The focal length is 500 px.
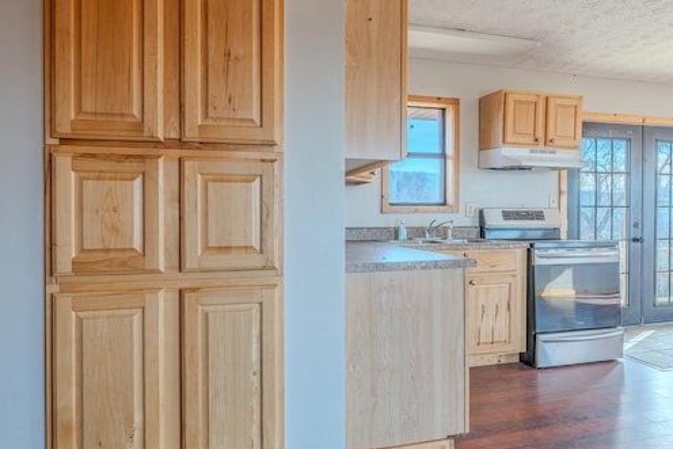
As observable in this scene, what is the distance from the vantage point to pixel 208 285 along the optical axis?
5.78 ft

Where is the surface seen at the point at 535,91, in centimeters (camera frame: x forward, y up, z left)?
(441, 119, -178)

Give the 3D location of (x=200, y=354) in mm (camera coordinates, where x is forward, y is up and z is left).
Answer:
(1762, -449, 468)

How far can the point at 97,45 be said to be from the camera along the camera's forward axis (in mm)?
1671

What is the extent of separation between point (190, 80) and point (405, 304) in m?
1.22

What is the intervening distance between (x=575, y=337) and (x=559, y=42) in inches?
88.9

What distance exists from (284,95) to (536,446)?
2022mm

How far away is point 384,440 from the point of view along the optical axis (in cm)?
216

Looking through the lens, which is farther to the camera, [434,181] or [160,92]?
[434,181]

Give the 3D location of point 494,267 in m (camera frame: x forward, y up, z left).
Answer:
(3.68, -0.32, -1.18)

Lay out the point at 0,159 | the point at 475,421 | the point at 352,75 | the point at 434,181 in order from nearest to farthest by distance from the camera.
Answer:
the point at 0,159 → the point at 352,75 → the point at 475,421 → the point at 434,181

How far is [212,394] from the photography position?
1779 millimetres

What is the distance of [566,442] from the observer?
7.98ft

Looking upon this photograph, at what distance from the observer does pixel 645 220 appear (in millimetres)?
4850

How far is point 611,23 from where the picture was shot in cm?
336

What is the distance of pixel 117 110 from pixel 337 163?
30.2 inches

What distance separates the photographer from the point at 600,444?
240cm

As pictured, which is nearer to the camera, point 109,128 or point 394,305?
point 109,128

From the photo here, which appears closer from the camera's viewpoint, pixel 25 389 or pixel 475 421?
pixel 25 389

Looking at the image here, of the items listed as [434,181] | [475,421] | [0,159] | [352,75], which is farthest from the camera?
[434,181]

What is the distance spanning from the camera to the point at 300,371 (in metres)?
1.89

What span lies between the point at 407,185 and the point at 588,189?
6.06ft

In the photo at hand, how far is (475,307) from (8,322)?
2.89 m
